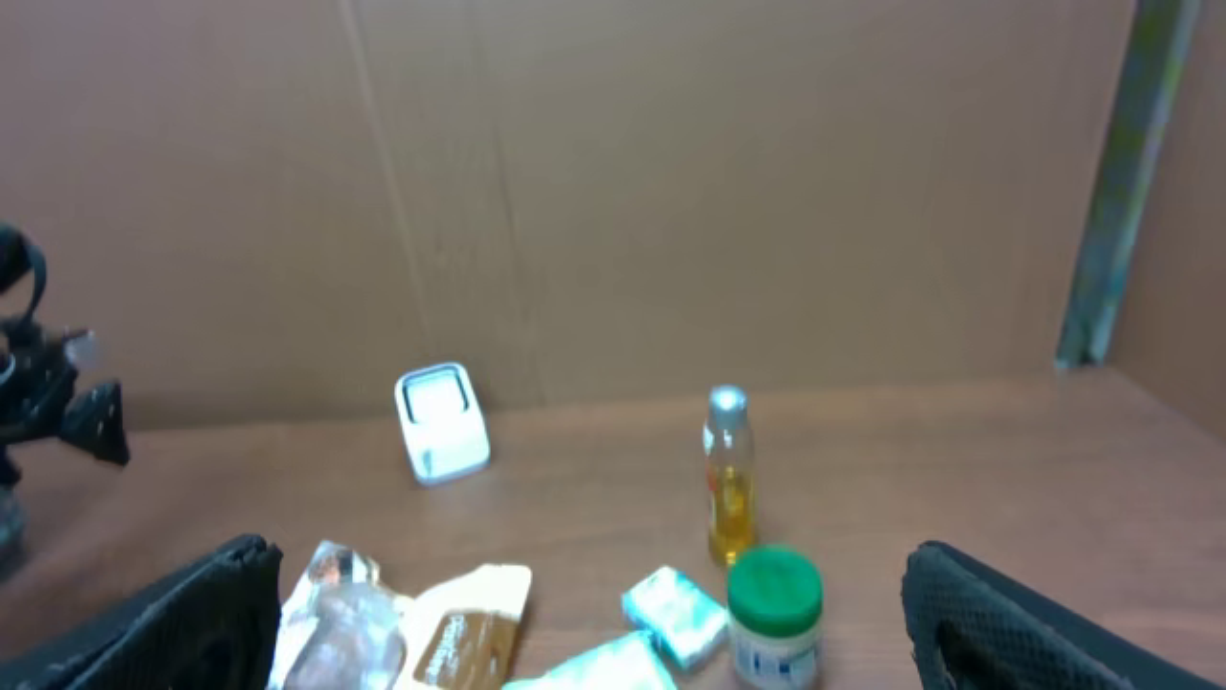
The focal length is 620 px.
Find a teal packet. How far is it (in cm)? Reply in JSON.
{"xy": [671, 606], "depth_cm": 49.0}
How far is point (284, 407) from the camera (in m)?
0.916
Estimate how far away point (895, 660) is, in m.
0.456
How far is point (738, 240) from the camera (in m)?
0.736
